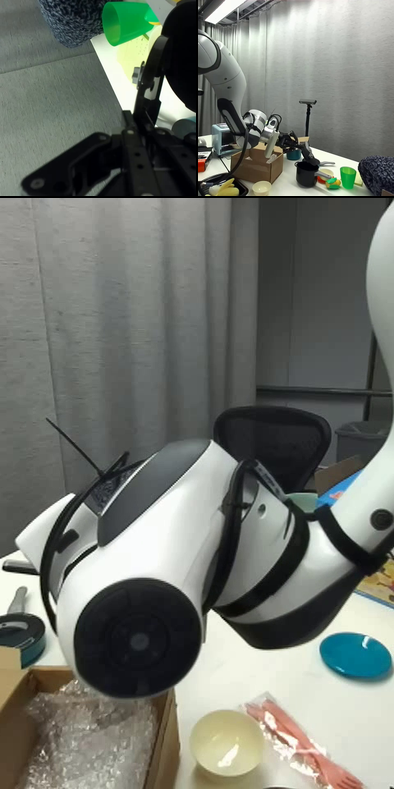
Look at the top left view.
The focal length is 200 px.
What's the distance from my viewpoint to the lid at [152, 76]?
Roughly 15.1 centimetres

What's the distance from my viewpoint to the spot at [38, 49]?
Roughly 104.2 centimetres

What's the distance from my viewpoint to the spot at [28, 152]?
Roughly 81.3 centimetres

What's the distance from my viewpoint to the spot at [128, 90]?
Roughly 57.1 centimetres

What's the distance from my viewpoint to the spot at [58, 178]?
Roughly 8.9 centimetres

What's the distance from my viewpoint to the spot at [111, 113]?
Roughly 91.5 centimetres

